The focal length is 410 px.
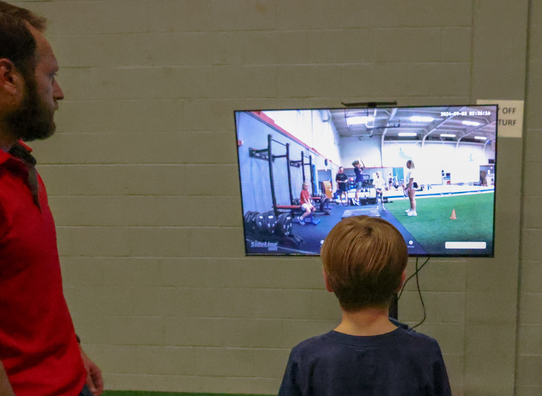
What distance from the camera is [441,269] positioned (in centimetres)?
237

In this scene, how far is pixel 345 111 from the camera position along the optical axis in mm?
1877

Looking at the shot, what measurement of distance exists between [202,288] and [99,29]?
166cm

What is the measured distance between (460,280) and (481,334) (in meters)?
0.34

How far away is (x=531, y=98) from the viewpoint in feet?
7.29

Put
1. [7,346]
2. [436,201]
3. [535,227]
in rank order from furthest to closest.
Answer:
1. [535,227]
2. [436,201]
3. [7,346]

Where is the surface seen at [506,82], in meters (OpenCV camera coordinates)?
(1.27, -0.63, 2.21)

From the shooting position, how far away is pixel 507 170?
226 cm

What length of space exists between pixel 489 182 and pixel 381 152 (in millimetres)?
516

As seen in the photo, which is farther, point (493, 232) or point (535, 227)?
point (535, 227)

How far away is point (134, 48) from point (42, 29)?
4.12 ft

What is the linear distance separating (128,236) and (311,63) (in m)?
1.51

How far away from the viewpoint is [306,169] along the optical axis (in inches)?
75.3

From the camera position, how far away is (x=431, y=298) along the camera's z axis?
94.1 inches

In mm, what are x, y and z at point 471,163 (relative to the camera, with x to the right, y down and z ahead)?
(912, -155, 1862)

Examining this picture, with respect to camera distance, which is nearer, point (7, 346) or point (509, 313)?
point (7, 346)

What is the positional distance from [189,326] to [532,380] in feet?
6.77

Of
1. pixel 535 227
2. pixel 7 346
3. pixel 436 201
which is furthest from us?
pixel 535 227

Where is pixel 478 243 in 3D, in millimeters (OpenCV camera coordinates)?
(981, 216, 1936)

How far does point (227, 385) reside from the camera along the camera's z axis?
8.45 ft

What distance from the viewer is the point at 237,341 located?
254 centimetres

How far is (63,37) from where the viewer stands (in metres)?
2.43

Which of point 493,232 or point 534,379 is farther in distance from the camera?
point 534,379
